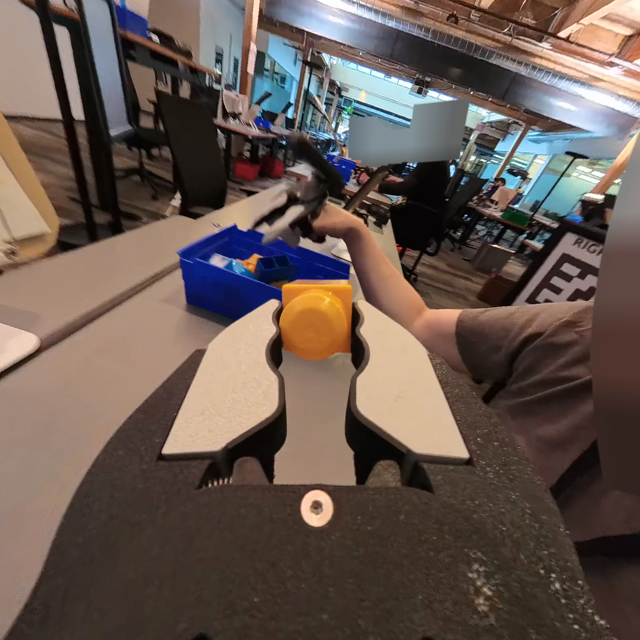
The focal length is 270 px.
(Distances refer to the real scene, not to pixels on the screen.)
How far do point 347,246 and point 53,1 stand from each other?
608.7cm

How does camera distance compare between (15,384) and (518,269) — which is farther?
(518,269)

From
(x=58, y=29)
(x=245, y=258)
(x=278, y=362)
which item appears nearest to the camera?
(x=278, y=362)

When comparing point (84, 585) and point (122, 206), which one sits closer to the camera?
point (84, 585)

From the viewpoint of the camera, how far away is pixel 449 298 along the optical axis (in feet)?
9.15

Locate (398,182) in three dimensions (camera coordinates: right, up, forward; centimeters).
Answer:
(59.6, 104.7, 204.0)

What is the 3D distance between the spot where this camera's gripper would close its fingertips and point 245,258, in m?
0.53

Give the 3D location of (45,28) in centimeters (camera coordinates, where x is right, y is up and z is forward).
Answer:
(-122.6, 129.9, 119.8)

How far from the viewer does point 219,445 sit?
6.4cm

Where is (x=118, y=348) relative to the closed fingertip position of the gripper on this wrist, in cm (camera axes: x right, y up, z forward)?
(-28.2, -4.8, 23.2)

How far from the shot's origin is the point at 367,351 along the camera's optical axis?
0.09 m

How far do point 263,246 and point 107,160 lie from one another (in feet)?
2.06

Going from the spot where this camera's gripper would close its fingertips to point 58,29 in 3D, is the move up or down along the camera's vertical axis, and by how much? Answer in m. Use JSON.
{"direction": "up", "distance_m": 3.739}

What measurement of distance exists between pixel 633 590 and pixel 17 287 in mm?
804

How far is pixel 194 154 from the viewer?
124.5 cm

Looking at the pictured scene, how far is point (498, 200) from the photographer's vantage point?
4276mm

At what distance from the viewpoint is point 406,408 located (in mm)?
74

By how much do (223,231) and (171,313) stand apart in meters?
0.21

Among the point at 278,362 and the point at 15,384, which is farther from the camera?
the point at 15,384

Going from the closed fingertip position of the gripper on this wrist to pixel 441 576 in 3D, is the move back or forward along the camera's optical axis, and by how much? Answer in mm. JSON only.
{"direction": "back", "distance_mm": 103}

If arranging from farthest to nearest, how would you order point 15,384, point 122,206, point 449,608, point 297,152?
point 122,206
point 297,152
point 15,384
point 449,608

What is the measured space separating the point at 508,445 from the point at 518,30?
21.675ft

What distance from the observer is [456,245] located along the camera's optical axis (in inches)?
189.43

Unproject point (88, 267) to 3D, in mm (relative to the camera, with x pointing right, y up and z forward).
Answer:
(-430, 98, 500)

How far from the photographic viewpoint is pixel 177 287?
0.53 m

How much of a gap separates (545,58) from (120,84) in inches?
242.37

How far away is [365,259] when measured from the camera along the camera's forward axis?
0.50m
